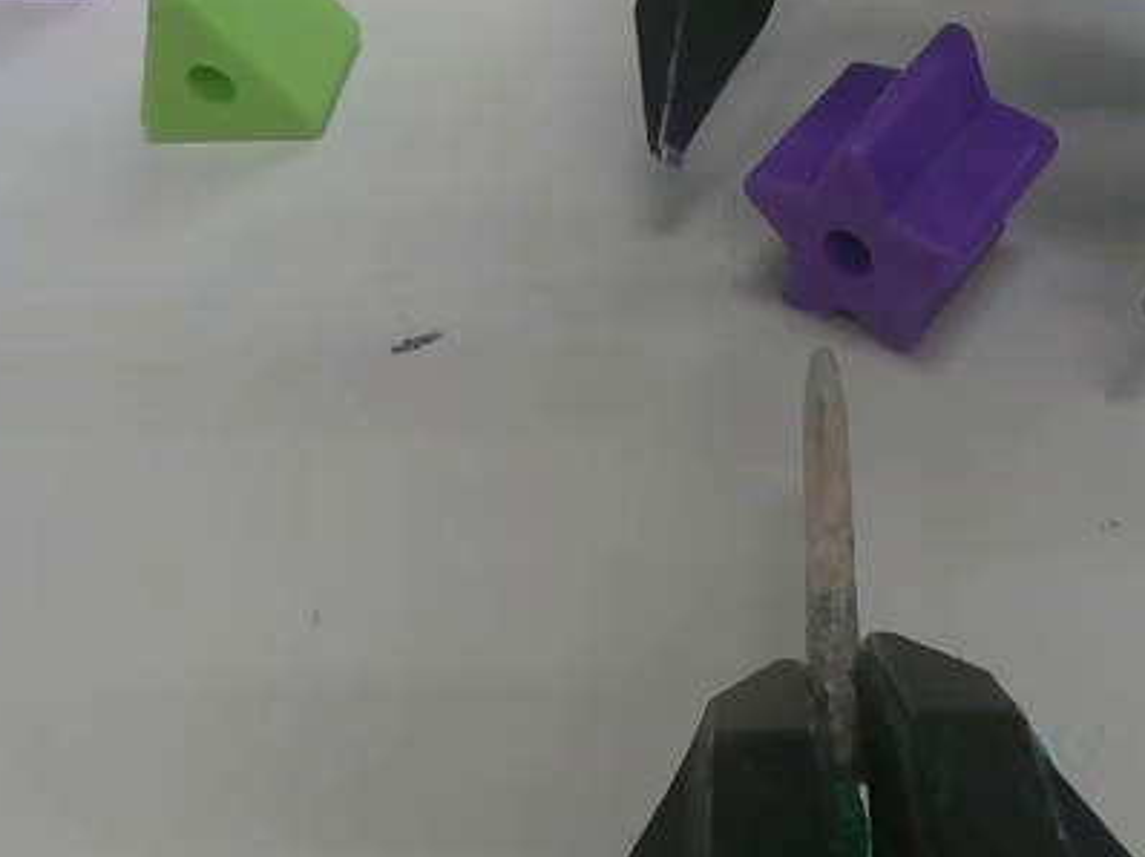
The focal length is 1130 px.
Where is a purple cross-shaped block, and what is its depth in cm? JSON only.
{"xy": [899, 173], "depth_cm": 14.3}
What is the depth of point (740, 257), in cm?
17.2
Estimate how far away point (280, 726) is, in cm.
13.5
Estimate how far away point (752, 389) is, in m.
0.159
